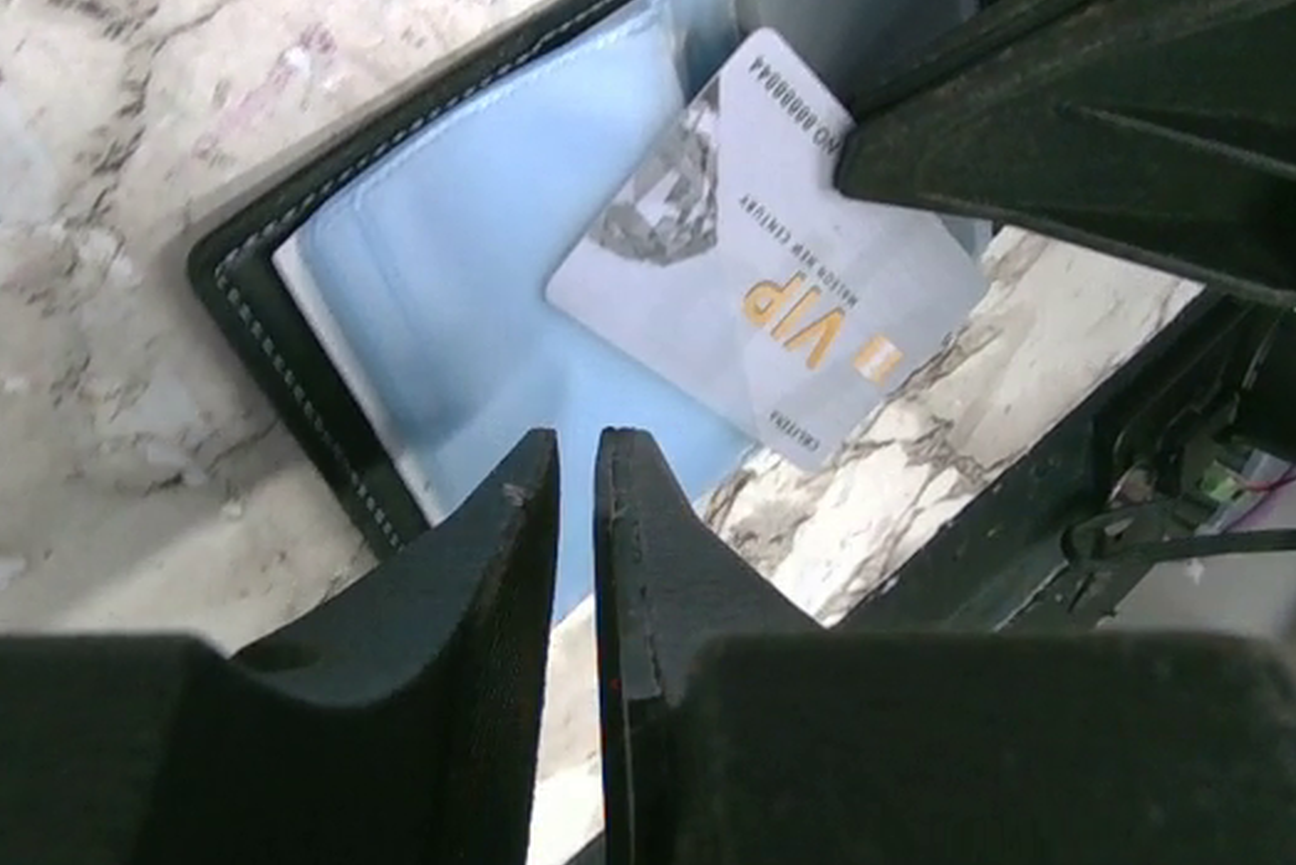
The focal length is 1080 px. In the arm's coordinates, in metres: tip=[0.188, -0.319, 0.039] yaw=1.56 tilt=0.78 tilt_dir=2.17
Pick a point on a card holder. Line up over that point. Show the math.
Card holder: at (370, 276)
Going straight down, the gripper lands at: (488, 383)
Gap right in the image: about -0.016 m
Gap up in the image: about 0.023 m
Image right, in the arm's axes = (cos(yaw), sin(yaw)) = (cos(1.56), sin(1.56)) = (0.011, 1.000)
Image up, in the arm's axes = (-sin(yaw), cos(yaw)) = (-1.000, 0.011)
Move = gap right * image right + gap up * image up = -0.016 * (0.011, 1.000) + 0.023 * (-1.000, 0.011) = (-0.023, -0.016) m
New position = tip + move = (0.188, -0.319) + (-0.023, -0.016) = (0.165, -0.335) m
Length of the move = sqrt((-0.023)^2 + (-0.016)^2) = 0.028 m
Lined up before the move (within 0.02 m)? 0.028 >= 0.02, so no
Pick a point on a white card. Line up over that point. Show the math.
White card: at (786, 291)
Going straight down, the gripper lands at: (488, 383)
Gap right in the image: about 0.059 m
Gap up in the image: about 0.002 m
Image right, in the arm's axes = (cos(yaw), sin(yaw)) = (cos(1.56), sin(1.56)) = (0.011, 1.000)
Image up, in the arm's axes = (-sin(yaw), cos(yaw)) = (-1.000, 0.011)
Move = gap right * image right + gap up * image up = 0.059 * (0.011, 1.000) + 0.002 * (-1.000, 0.011) = (-0.001, 0.059) m
New position = tip + move = (0.188, -0.319) + (-0.001, 0.059) = (0.187, -0.260) m
Length of the move = sqrt((-0.001)^2 + 0.059^2) = 0.059 m
Lined up before the move (within 0.02 m)? 0.059 >= 0.02, so no
